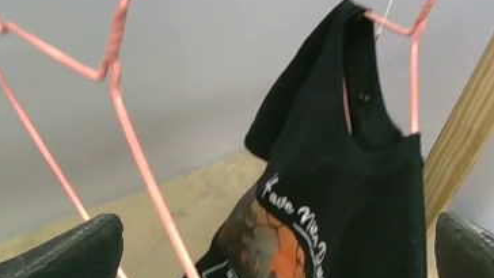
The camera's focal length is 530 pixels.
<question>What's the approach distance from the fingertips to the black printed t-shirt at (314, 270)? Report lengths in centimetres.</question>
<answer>15.0</answer>
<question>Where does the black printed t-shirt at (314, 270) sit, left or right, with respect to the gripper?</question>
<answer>right</answer>
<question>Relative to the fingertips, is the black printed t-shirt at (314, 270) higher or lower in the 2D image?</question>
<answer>lower</answer>
